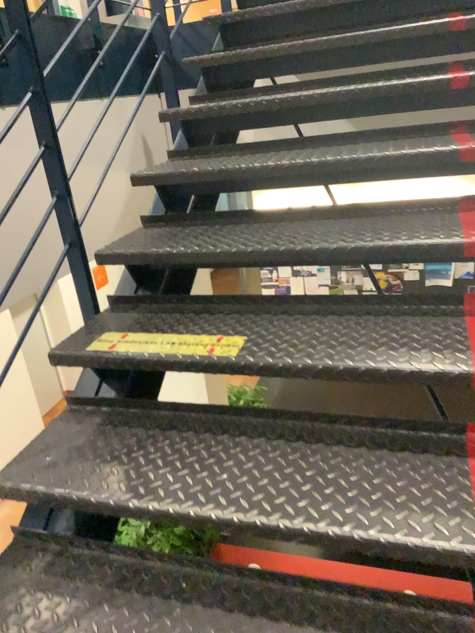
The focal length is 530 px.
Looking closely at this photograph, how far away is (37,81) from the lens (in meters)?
1.38

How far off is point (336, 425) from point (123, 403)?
587mm

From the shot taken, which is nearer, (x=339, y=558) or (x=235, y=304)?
(x=339, y=558)

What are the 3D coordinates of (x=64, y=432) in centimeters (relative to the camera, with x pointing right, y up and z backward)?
(-43, -31, -132)

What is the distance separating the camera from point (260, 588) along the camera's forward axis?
3.36 ft

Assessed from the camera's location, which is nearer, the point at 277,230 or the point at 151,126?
the point at 277,230

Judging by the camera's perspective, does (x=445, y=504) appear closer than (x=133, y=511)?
Yes

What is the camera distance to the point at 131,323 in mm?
1455

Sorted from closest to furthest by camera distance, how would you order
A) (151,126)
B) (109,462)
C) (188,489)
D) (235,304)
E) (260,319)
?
(188,489), (109,462), (260,319), (235,304), (151,126)

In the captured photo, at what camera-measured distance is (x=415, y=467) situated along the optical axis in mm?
1035

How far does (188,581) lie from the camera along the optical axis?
1056mm

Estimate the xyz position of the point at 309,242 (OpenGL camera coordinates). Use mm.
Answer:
(195, 180, -1413)

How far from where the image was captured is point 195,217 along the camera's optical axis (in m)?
1.71

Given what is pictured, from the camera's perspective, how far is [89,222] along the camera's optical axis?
3.25m

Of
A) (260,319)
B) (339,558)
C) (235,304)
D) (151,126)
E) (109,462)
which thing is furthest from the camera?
(151,126)

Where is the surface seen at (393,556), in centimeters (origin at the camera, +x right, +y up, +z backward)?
(26, -41, -89)

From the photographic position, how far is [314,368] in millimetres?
1134

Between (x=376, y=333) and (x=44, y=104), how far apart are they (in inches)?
41.1

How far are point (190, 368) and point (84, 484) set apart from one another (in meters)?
0.34

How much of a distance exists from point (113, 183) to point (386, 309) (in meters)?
2.53

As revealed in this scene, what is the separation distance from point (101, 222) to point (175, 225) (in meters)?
1.86

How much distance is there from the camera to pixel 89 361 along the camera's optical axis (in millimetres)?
1311

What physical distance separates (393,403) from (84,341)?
0.79m
